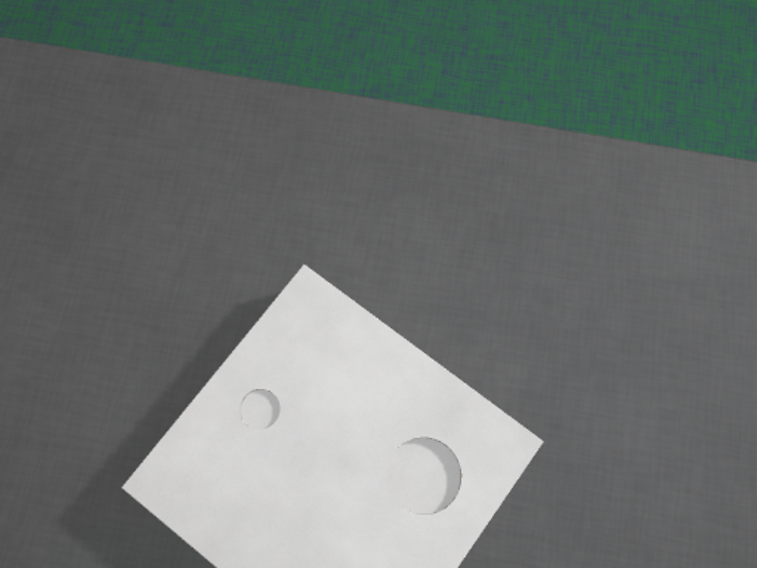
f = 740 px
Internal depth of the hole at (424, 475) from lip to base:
0.008 meters
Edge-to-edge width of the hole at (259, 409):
0.023 meters
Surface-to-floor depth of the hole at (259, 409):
0.005 meters
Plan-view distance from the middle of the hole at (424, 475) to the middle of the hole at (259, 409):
0.097 meters
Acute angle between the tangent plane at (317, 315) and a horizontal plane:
0 degrees
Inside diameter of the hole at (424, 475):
0.041 meters
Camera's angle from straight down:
15 degrees
